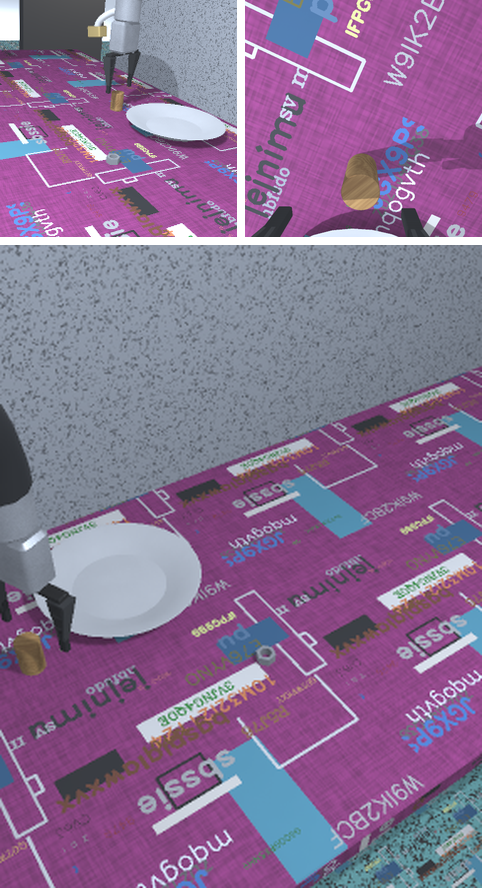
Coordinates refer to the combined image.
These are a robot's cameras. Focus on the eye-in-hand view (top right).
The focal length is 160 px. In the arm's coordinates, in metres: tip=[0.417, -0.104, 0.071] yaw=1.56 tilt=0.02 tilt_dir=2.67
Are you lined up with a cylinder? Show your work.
Cylinder: pixel (361, 182)
Going straight down, the gripper lands at: (347, 202)
Offset right in the image ≈ 0.010 m
Offset up in the image ≈ 0.015 m
Image right, in the arm's axes = (cos(yaw), sin(yaw)) = (cos(1.56), sin(1.56)) = (0.011, 1.000)
Image up, in the arm's axes = (-sin(yaw), cos(yaw)) = (-1.000, 0.011)
Move = offset right × image right + offset up × image up = 0.010 × (0.011, 1.000) + 0.015 × (-1.000, 0.011) = (-0.015, 0.010) m
New position = tip + move = (0.417, -0.104) + (-0.015, 0.010) = (0.402, -0.094) m
Length of the move = √((-0.015)² + 0.010²) = 0.018 m
Lined up (within 0.02 m)? 0.018 < 0.02, so yes
